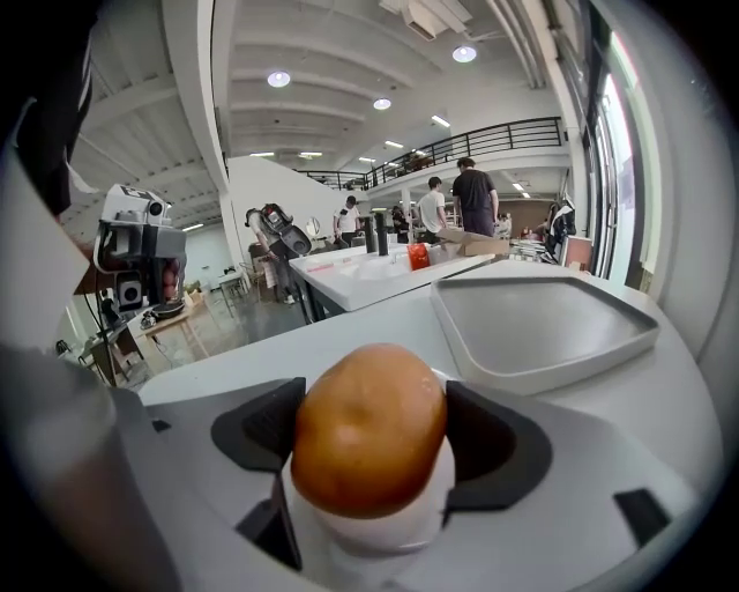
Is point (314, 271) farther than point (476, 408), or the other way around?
point (314, 271)

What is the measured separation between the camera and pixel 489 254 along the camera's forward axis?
0.569m

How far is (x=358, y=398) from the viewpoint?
6.0 cm

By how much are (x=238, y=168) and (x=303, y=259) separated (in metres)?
4.841

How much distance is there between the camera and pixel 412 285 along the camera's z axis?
400mm

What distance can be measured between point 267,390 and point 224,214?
498.8 centimetres

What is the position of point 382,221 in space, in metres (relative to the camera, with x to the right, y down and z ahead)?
(0.047, -0.313, 0.707)

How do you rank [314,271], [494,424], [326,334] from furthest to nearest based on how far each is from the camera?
[314,271] > [326,334] > [494,424]

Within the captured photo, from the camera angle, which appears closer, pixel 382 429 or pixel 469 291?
pixel 382 429

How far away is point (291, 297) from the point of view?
2699 mm

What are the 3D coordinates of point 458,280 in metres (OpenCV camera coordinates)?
(0.175, -0.029, 0.327)

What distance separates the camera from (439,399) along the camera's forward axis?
66 millimetres

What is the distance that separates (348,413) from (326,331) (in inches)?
8.44

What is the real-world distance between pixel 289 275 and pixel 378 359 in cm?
285.2

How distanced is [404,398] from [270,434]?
2.15 inches

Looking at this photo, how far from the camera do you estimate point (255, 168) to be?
11.456ft

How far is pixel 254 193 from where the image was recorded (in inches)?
140.20

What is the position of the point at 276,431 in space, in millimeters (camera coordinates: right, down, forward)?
(-39, 55, 54)

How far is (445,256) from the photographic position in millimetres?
703

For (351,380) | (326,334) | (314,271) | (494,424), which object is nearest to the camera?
(494,424)

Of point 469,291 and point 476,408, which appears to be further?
point 469,291

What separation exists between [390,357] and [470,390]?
37 millimetres

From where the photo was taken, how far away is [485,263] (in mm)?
572
